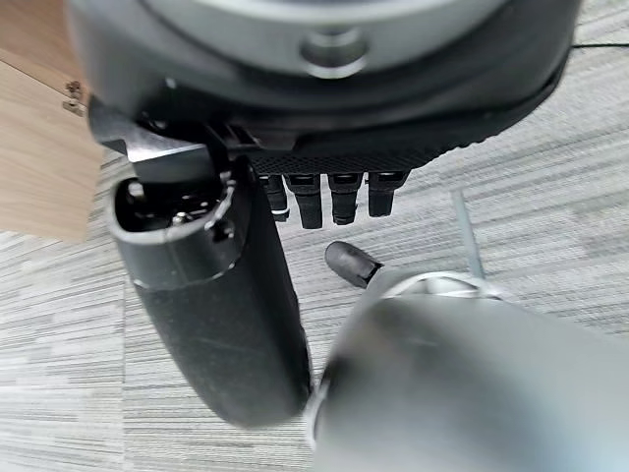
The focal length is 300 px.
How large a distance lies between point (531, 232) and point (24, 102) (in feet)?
3.218

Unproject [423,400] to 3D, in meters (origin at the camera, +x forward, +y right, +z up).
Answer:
(0.090, 0.033, -0.047)

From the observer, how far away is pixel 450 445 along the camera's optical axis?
0.080m

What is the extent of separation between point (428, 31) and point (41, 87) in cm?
84.5

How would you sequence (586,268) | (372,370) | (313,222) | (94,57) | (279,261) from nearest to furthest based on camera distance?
(94,57), (279,261), (372,370), (313,222), (586,268)

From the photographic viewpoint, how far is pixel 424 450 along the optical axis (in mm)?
81

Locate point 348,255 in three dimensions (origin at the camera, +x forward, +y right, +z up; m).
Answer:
(0.576, 0.067, -0.018)

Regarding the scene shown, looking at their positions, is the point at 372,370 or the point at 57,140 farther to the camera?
the point at 57,140

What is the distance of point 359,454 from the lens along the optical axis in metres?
0.083

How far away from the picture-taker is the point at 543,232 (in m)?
0.507

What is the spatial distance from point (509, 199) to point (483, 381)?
560mm

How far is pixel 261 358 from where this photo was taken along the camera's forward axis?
68 mm

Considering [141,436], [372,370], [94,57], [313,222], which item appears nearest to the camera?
[94,57]

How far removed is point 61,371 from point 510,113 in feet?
3.753

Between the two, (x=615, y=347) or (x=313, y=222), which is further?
(x=313, y=222)

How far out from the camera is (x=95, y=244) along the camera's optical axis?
83.4cm

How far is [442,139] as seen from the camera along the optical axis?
6.4cm

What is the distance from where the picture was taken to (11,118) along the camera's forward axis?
56.1 cm

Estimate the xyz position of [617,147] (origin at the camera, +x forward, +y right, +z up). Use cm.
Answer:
(48.1, 49.9, 16.1)

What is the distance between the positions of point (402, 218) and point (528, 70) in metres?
0.543

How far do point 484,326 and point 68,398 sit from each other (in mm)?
1098

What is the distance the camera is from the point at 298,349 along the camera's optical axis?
7.6cm

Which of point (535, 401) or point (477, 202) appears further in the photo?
point (477, 202)
